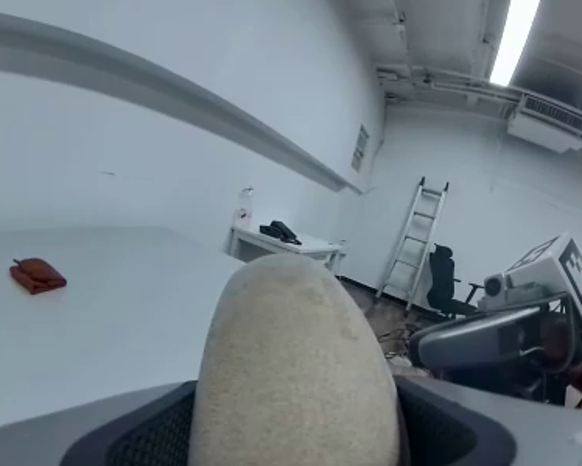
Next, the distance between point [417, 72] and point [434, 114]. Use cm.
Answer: Approx. 88.3cm
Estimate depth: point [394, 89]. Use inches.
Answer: Approx. 115.5in
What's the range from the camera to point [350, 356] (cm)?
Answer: Approx. 8.5cm
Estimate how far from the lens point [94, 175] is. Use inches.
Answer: Approx. 33.8in
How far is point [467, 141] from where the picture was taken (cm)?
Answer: Approx. 276.6cm
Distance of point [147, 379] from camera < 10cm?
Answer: No
